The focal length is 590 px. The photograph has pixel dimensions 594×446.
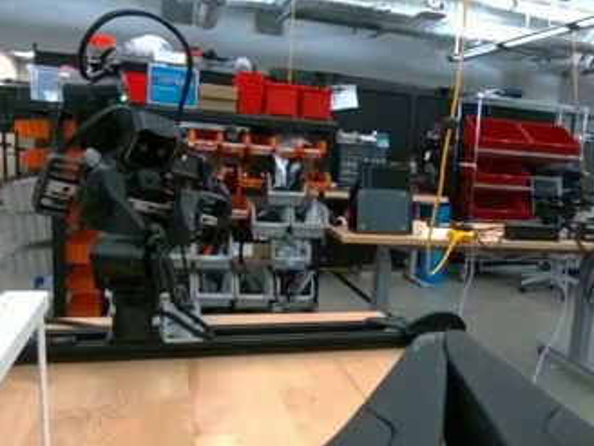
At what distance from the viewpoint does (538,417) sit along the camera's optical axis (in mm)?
65

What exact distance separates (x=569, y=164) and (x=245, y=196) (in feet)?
11.172

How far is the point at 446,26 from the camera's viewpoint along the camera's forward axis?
5.354 m

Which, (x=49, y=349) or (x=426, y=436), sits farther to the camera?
(x=49, y=349)

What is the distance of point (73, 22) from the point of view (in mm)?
5574

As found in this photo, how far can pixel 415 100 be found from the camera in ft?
16.623

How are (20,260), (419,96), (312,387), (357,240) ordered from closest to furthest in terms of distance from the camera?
(312,387) < (357,240) < (20,260) < (419,96)

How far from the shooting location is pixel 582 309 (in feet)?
9.611

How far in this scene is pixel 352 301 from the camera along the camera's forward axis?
4.248 metres

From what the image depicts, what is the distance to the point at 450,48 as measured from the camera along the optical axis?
17.909 feet

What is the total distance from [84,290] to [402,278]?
271.7 centimetres

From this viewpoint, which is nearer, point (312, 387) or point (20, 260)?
point (312, 387)

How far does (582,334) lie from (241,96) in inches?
84.25

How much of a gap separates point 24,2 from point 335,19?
270.9 cm

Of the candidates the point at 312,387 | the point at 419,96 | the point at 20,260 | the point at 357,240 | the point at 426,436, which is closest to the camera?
the point at 426,436

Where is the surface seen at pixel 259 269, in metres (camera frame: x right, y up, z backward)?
(-0.162, -0.218, -2.770)

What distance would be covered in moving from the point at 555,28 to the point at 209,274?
3.874 metres

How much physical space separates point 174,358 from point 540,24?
208.54 inches

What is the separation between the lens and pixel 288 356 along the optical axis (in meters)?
0.788

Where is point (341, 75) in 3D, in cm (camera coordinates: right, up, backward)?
(43.0, 135.7, -546.5)

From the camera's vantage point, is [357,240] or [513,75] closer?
[357,240]

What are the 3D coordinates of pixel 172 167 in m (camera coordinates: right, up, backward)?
(-0.131, 0.059, -0.664)

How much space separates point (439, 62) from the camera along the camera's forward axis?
5.458m
